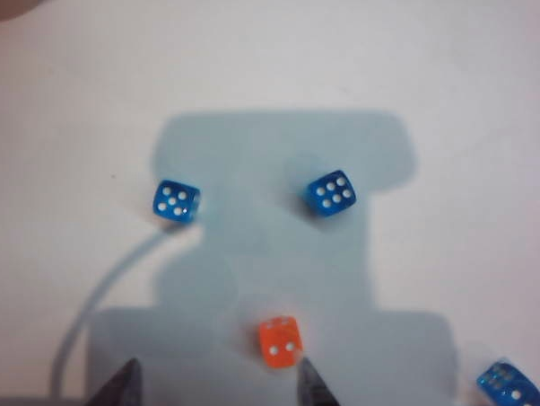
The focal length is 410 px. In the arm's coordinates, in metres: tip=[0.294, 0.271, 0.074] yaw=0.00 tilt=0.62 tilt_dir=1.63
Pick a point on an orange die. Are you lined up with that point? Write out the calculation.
Orange die: at (282, 346)
Going straight down, the gripper lands at: (236, 321)
Offset right in the picture ≈ 0.015 m
Offset up in the picture ≈ -0.005 m
Picture right, in the arm's axes = (cos(yaw), sin(yaw)) = (cos(0.00), sin(0.00)) = (1.000, 0.000)
Picture up, in the arm's axes = (-sin(yaw), cos(yaw)) = (0.000, 1.000)
Move = offset right × picture right + offset up × picture up = 0.015 × (1.000, 0.000) + (-0.005) × (0.000, 1.000) = (0.015, -0.005) m
New position = tip + move = (0.294, 0.271) + (0.015, -0.005) = (0.309, 0.266) m
Length of the move = √(0.015² + (-0.005)²) = 0.016 m
Lined up (within 0.02 m)? 0.016 < 0.02, so yes
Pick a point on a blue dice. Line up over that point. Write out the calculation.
Blue dice: at (176, 200)
Going straight down, the gripper lands at: (236, 321)
Offset right in the picture ≈ -0.018 m
Offset up in the picture ≈ 0.038 m
Picture right, in the arm's axes = (cos(yaw), sin(yaw)) = (cos(0.00), sin(0.00)) = (1.000, 0.000)
Picture up, in the arm's axes = (-sin(yaw), cos(yaw)) = (0.000, 1.000)
Move = offset right × picture right + offset up × picture up = -0.018 × (1.000, 0.000) + 0.038 × (0.000, 1.000) = (-0.018, 0.038) m
New position = tip + move = (0.294, 0.271) + (-0.018, 0.038) = (0.276, 0.309) m
Length of the move = √((-0.018)² + 0.038²) = 0.042 m
Lined up to begin with (within 0.02 m)? 0.042 ≥ 0.02, so no
